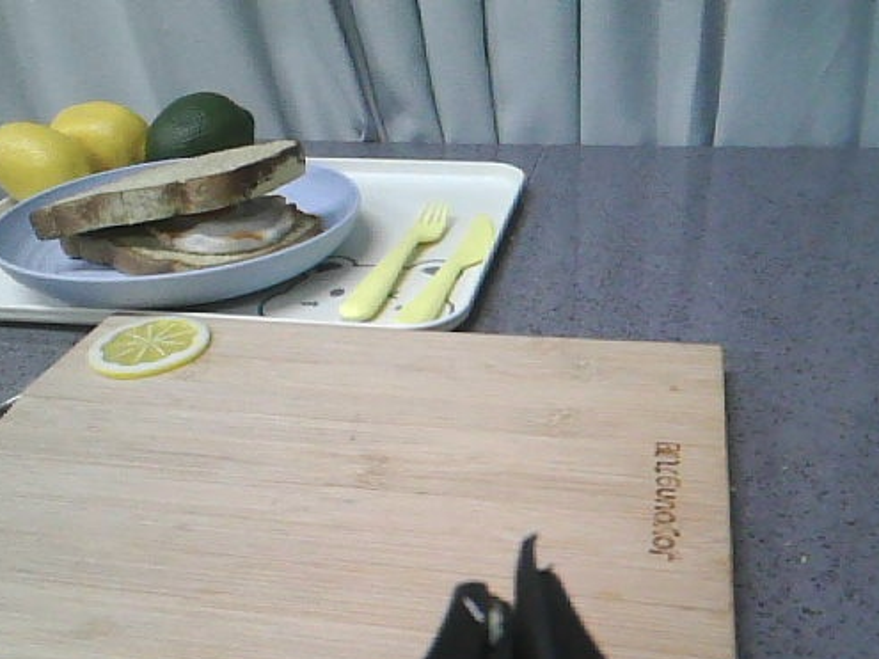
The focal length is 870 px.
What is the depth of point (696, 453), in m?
0.36
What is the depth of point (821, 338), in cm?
46.5
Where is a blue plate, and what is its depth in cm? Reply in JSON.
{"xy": [324, 190], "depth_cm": 61.4}
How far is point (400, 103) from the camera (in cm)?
75.7
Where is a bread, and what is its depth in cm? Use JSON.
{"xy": [197, 185], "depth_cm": 48.0}
